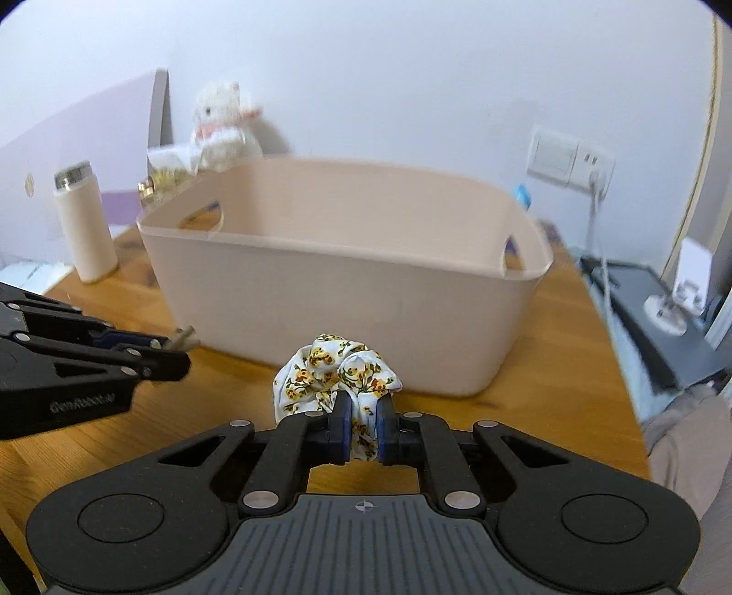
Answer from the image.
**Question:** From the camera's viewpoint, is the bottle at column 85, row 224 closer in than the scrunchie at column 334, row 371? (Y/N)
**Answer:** N

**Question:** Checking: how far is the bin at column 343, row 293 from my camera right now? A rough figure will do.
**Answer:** about 190 millimetres

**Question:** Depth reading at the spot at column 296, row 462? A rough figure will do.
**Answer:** about 71 millimetres

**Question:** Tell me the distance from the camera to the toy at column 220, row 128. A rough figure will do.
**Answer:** about 511 millimetres

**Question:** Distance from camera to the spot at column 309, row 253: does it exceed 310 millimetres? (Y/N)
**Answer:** N

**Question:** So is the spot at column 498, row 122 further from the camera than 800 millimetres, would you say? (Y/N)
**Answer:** N

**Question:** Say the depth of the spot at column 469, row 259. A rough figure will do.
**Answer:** about 359 millimetres

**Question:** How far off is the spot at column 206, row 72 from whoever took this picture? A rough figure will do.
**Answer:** about 530 millimetres

